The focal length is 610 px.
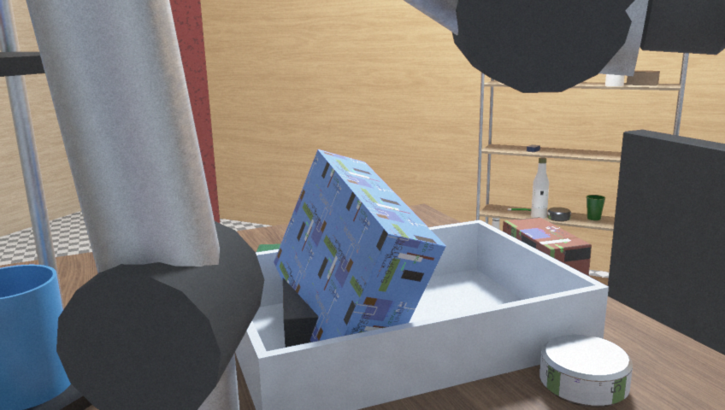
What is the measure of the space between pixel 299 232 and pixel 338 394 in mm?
206

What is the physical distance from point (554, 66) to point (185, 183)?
0.763 feet

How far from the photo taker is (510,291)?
2.687 ft

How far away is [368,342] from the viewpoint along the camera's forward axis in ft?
1.847

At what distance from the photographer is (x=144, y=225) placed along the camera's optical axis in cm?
36.0

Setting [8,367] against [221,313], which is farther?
[8,367]

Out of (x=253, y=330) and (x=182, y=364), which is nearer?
(x=182, y=364)

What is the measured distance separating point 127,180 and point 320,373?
27.9cm

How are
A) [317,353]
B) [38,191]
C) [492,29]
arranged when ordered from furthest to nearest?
[38,191]
[317,353]
[492,29]

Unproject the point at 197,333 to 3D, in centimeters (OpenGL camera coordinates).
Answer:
(-9.6, -7.5, -35.6)

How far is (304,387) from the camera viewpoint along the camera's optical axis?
1.807ft

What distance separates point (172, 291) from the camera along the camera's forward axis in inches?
13.77

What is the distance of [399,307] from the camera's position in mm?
579

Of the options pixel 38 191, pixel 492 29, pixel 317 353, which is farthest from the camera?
pixel 38 191

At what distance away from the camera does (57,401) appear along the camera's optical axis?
57.5 centimetres

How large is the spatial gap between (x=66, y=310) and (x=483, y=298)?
557 mm

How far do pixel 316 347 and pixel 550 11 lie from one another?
34.1 centimetres

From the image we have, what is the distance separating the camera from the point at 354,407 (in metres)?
0.576

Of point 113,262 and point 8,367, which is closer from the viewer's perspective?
point 113,262

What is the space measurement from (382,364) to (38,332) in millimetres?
318

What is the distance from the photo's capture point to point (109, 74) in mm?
336

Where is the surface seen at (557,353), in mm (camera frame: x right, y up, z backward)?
(193, -147, -602)

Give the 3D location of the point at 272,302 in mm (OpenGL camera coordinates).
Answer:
(-118, -128, -794)
